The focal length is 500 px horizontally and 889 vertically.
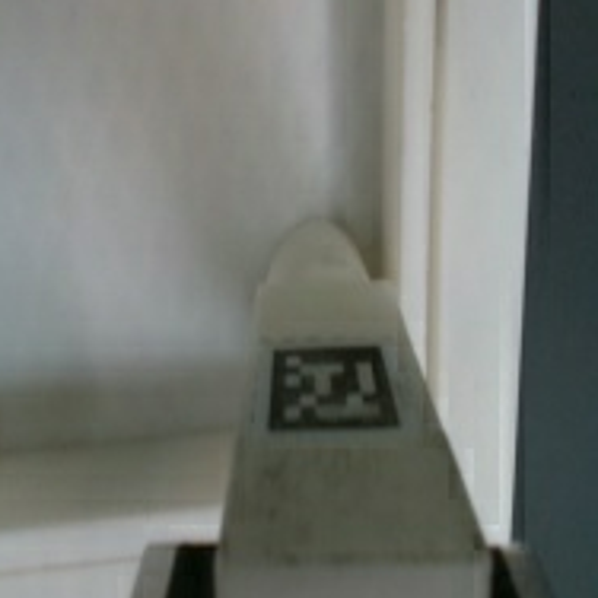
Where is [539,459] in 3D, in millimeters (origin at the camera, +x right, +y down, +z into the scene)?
(77, 29, 161)

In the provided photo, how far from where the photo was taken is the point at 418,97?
114 mm

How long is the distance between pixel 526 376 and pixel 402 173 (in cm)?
6.7

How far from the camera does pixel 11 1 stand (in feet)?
0.431

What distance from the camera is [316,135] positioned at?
0.140 m

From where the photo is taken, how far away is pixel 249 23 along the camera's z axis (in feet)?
0.443

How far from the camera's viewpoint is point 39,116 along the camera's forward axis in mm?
136

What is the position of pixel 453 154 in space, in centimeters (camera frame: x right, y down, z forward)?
(3.6, -1.9, 11.7)

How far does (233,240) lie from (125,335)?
35 mm

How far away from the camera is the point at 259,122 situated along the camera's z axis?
0.139 metres

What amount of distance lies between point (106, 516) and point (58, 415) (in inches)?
1.27

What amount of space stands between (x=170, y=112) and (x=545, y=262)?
0.367ft

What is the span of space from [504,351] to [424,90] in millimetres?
42

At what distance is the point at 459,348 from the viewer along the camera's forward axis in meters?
0.124

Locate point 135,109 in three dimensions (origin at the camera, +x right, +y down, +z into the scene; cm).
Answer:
(-4.4, -2.9, 13.7)

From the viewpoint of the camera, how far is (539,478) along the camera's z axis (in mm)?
162

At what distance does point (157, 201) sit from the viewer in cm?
14.1

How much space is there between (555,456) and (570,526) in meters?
0.016
